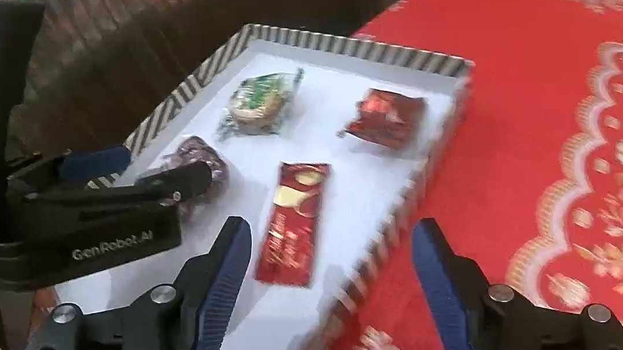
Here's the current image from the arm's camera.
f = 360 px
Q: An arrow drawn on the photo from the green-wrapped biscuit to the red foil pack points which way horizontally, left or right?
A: Right
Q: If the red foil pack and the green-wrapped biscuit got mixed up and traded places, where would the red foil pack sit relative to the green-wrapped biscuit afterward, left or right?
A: Left
